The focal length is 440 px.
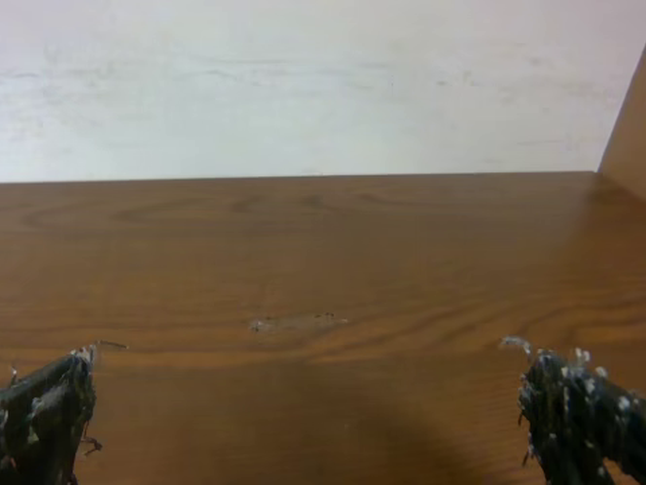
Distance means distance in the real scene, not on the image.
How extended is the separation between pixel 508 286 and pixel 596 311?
0.249 feet

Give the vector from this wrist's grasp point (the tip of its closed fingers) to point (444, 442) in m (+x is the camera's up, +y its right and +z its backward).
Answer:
(-0.092, 0.082, -0.185)

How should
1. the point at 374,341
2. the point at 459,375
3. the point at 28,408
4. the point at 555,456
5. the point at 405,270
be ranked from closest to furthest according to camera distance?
the point at 28,408
the point at 555,456
the point at 459,375
the point at 374,341
the point at 405,270

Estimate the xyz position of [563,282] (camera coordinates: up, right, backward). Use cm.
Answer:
(-3.9, 23.7, -44.4)

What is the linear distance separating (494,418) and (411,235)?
0.244 metres

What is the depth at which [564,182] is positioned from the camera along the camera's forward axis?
672mm

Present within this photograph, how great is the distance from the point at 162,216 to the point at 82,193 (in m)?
0.133

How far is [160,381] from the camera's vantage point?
11.98 inches

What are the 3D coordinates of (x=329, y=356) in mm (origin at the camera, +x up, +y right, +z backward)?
(-87, 4, -337)

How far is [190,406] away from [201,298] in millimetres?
117

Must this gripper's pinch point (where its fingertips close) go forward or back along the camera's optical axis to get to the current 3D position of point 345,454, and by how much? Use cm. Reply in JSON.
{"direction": "forward", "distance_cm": 17.2}

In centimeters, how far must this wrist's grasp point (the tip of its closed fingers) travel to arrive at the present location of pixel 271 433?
20.2

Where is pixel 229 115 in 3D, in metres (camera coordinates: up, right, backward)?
(0.169, -0.125, -0.574)

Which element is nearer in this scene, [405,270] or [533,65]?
[405,270]

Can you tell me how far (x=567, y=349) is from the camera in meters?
0.360

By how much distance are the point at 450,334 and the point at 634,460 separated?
304 mm

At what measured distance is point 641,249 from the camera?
0.511m

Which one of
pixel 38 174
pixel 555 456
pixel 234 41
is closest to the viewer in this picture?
pixel 555 456

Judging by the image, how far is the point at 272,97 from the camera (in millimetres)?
574

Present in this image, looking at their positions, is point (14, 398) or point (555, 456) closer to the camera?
point (14, 398)

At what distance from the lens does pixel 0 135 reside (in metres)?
0.537

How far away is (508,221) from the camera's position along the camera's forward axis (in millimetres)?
552

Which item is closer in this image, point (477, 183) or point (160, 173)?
point (160, 173)

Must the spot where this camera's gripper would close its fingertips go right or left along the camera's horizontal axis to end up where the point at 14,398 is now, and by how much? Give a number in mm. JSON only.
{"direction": "left", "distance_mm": 44}

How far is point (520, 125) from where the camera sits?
25.89 inches

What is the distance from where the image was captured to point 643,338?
379mm

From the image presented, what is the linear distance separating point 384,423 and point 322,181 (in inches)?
15.56
